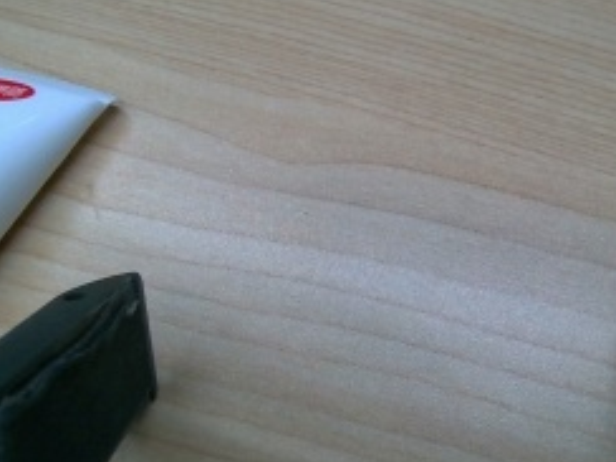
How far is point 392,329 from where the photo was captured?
0.10 m

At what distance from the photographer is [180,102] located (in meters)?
0.13

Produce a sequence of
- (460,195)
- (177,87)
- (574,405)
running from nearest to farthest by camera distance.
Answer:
(574,405), (460,195), (177,87)

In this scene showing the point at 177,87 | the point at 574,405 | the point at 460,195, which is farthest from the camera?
the point at 177,87

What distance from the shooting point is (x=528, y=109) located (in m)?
0.12

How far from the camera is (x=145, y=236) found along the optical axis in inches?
4.55

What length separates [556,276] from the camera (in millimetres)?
103

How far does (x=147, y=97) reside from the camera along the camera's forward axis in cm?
13.3

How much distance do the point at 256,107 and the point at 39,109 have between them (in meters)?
0.04

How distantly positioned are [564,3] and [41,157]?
130 mm

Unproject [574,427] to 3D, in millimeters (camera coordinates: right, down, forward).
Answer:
(46, 34, 90)

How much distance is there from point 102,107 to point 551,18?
0.11 meters

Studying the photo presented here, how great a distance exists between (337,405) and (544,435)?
36mm

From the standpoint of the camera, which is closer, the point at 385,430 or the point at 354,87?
the point at 385,430

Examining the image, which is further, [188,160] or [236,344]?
[188,160]

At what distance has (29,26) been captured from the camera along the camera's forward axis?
14.8cm

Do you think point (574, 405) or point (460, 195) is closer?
point (574, 405)

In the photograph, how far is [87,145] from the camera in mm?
128

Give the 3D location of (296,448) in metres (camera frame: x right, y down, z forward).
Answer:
(-0.002, 0.037, 0.093)

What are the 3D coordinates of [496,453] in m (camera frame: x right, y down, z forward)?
(0.032, 0.038, 0.089)

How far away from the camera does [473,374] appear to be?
96 mm

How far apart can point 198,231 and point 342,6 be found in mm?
71
